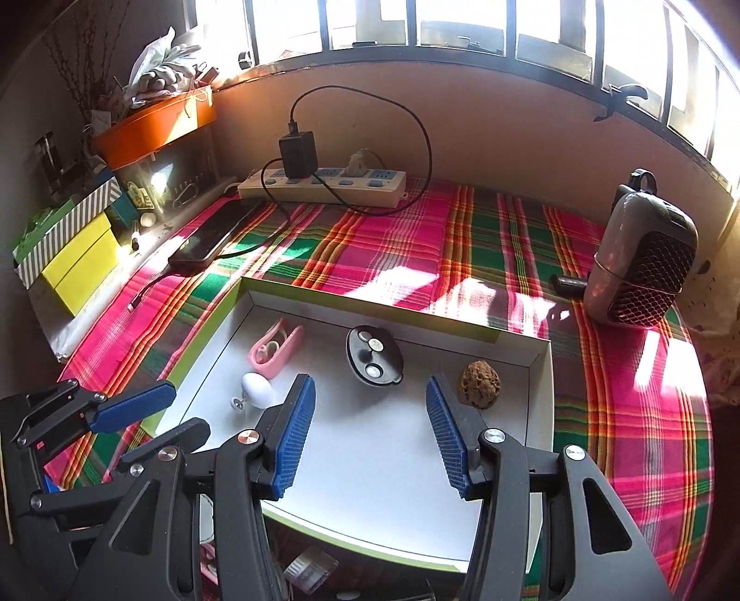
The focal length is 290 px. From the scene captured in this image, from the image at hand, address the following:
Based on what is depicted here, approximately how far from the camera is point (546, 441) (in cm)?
12.5

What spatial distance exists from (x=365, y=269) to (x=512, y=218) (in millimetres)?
224

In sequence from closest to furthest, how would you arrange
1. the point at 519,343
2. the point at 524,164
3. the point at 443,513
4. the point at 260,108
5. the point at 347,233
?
the point at 443,513 < the point at 519,343 < the point at 347,233 < the point at 524,164 < the point at 260,108

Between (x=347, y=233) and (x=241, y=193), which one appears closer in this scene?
(x=347, y=233)

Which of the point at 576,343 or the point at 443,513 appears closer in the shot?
the point at 443,513

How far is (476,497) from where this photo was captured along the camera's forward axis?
63 millimetres

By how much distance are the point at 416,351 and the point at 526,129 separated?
360mm

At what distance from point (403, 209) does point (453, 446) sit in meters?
0.313

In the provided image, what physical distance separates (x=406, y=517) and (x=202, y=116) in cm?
59.4

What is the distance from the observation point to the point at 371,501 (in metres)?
0.138

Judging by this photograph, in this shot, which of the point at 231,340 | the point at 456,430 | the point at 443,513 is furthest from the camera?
the point at 231,340

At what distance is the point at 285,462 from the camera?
0.242 ft

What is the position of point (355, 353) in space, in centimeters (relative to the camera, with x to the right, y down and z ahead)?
(-0.8, 2.7, 17.8)

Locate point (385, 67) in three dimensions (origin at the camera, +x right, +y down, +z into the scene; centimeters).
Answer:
(2.5, -35.2, 30.1)

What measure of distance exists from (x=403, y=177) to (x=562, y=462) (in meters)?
0.378

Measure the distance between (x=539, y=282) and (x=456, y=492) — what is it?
21.5 centimetres

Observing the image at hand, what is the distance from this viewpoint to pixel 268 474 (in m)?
0.067

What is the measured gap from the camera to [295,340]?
20.2 centimetres

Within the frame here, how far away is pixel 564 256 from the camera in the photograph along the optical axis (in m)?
0.279

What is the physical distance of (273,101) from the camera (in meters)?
0.376

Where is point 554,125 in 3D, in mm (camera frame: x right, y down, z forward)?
(264, -263, 274)

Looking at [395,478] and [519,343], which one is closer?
[395,478]

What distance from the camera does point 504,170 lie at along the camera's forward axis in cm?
36.1
